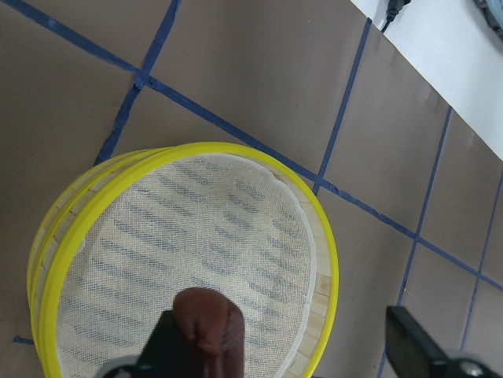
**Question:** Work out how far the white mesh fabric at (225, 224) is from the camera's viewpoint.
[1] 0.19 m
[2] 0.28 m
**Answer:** [2]

